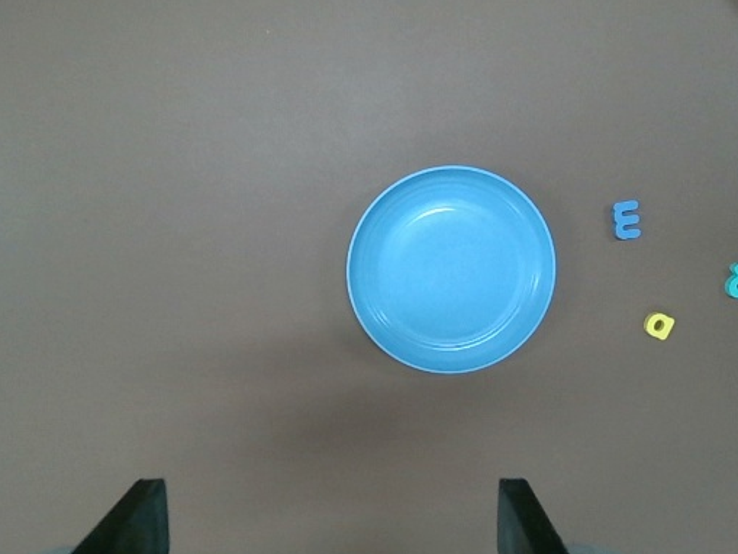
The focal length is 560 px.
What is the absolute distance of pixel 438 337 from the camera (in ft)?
1.82

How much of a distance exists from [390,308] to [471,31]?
272 mm

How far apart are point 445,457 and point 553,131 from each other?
0.34 m

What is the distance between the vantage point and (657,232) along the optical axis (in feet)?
1.81

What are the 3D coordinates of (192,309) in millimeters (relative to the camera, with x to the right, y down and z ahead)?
(-175, 32, 556)

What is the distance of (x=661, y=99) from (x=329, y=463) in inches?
19.15

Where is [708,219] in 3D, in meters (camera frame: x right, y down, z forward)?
(0.335, -0.057, 0.551)

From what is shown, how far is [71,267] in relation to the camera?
0.55 metres

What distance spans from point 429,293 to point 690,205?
272mm

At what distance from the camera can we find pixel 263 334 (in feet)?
1.84

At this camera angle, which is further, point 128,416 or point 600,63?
point 128,416

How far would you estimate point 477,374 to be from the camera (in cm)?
56.8

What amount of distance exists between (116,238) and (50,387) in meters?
0.17

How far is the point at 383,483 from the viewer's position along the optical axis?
0.58 m

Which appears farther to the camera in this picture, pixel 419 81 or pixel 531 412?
pixel 531 412

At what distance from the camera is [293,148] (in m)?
0.54

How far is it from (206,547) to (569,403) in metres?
0.41

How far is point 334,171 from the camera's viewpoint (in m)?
0.54

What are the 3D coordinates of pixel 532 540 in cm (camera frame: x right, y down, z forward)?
(3.4, 5.5, 11.7)

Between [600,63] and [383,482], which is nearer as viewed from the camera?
[600,63]

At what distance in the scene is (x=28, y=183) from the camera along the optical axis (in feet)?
1.76
